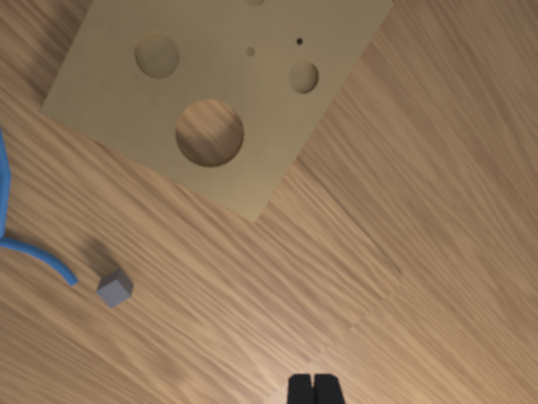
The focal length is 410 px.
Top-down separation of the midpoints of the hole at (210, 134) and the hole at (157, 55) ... 60 mm
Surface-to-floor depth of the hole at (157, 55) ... 9 mm
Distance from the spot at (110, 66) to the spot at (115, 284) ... 151 mm
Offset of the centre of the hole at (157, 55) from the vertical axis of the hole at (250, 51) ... 59 mm
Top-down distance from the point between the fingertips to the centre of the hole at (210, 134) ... 20 mm
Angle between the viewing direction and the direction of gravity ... 23°
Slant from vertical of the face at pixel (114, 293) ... 90°
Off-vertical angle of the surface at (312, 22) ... 90°
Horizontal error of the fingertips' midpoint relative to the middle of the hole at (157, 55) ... 80 mm
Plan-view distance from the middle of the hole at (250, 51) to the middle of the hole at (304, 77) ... 41 mm
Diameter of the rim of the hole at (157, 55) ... 28 mm
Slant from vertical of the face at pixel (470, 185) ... 90°
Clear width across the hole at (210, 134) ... 47 mm
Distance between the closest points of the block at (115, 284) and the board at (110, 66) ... 83 mm
